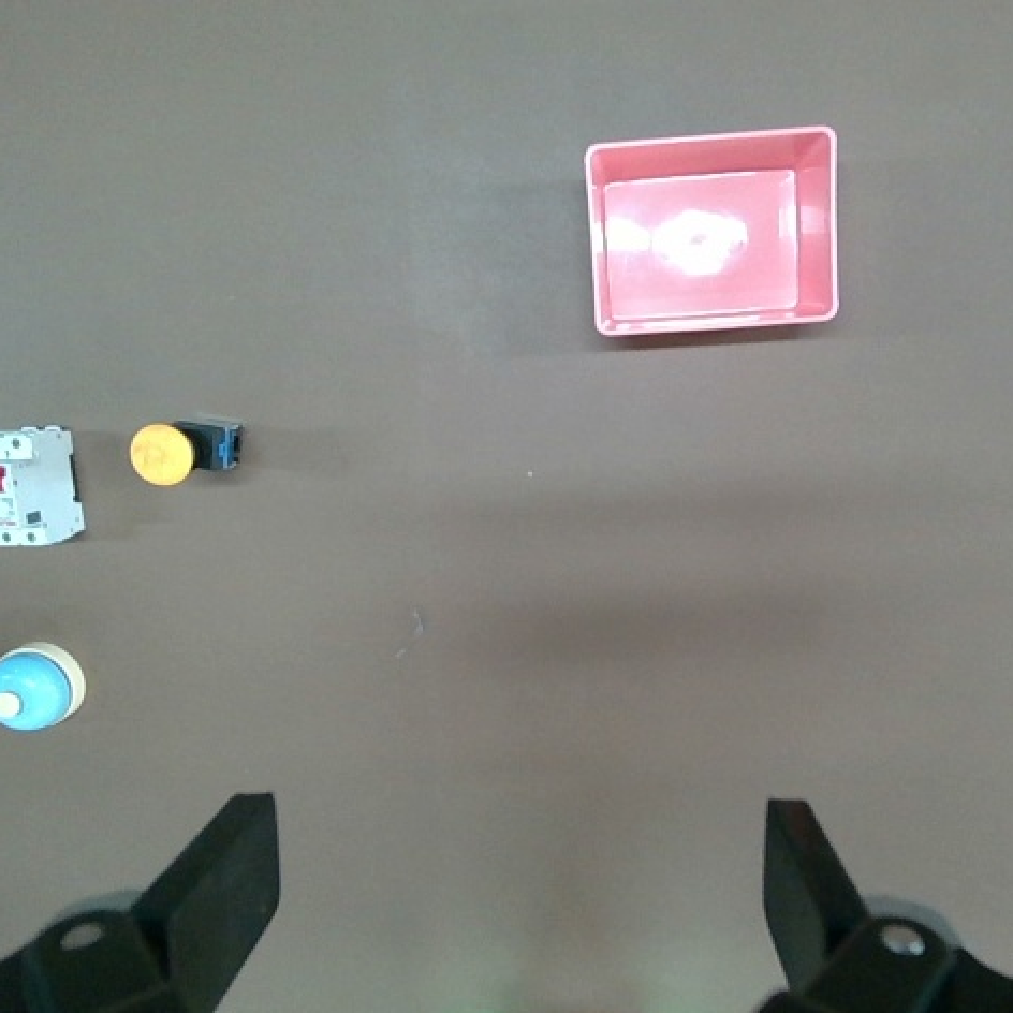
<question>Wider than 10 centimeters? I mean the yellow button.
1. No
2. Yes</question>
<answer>1.</answer>
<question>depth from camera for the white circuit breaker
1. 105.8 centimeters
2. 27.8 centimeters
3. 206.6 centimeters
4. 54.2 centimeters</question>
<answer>4.</answer>
